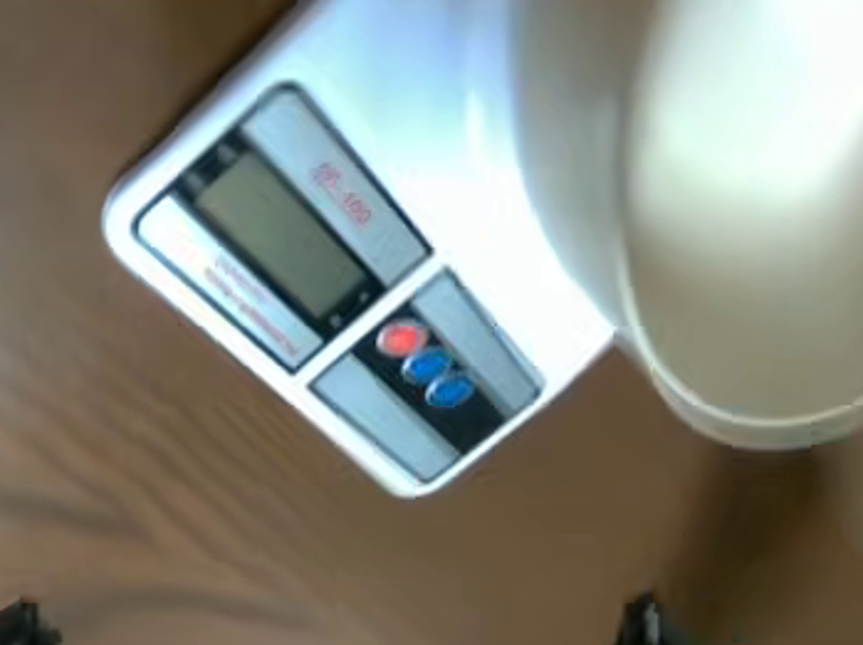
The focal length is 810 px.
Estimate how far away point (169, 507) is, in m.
0.26
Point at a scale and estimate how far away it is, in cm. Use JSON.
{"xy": [322, 218], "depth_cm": 21.4}
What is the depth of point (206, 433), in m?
0.25
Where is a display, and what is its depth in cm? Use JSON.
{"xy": [263, 216], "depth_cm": 20.8}
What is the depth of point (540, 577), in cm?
36.0
